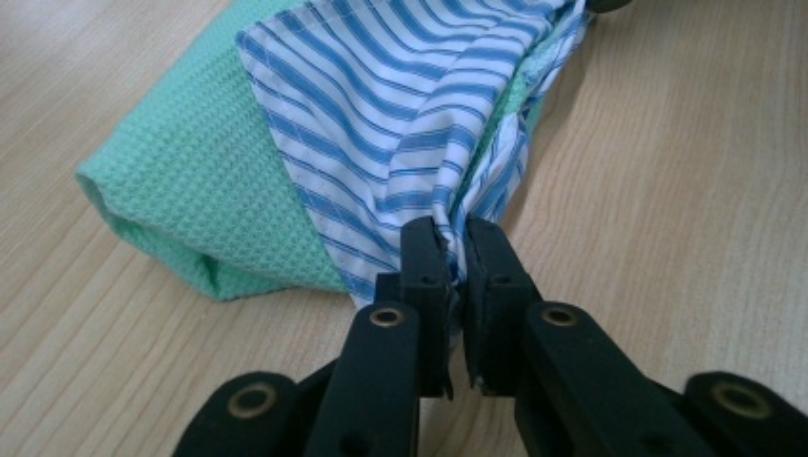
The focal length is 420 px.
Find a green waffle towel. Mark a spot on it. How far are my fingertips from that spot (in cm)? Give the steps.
Where the fingertips would meet: at (439, 256), depth ~ 11.4 cm
Green waffle towel: at (180, 179), depth ~ 10.9 cm
Forward = object depth - fingertip depth = 10.9 - 11.4 = -0.5 cm
Right of the fingertips ~ -6.9 cm
Down from the fingertips ~ -2.0 cm
Total distance = sqrt(forward**2 + right**2 + down**2) = sqrt((-0.5)**2 + (-6.9)**2 + (-2.0)**2) = 7.2 cm
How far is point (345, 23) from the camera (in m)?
0.13
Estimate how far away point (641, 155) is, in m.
0.13
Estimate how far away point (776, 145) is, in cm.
12.2
